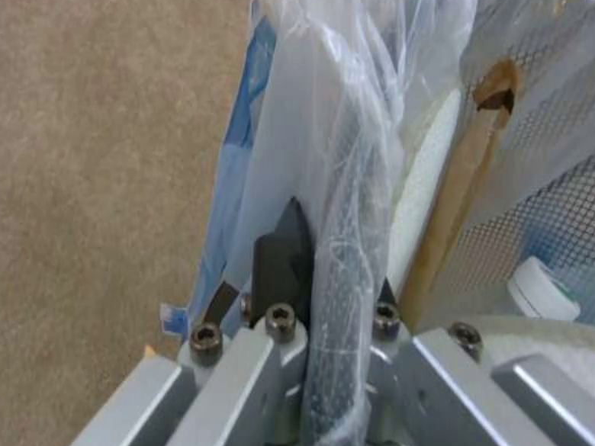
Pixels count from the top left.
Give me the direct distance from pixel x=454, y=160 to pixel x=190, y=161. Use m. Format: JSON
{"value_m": 0.369}

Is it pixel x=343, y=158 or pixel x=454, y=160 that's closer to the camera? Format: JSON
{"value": "pixel x=343, y=158"}

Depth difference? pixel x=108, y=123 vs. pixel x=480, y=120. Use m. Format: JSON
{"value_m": 0.270}

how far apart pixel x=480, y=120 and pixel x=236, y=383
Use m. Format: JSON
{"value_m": 0.141}

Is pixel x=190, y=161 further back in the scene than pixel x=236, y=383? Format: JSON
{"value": true}

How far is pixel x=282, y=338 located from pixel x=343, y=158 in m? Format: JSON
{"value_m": 0.040}

